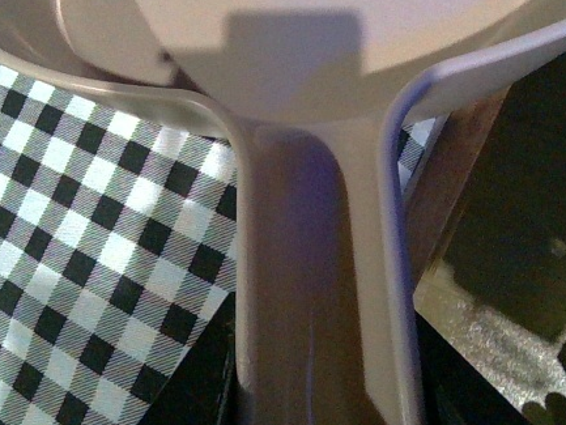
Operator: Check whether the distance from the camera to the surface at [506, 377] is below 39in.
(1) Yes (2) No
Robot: (1)
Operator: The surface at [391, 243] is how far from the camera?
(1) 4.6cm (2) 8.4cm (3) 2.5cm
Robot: (2)
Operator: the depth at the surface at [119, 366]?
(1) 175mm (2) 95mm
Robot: (1)
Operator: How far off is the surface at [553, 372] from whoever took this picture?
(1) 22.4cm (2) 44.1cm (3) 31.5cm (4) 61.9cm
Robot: (4)
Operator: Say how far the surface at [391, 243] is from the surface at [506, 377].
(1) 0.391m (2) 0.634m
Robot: (2)
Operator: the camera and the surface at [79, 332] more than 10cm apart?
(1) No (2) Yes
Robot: (2)
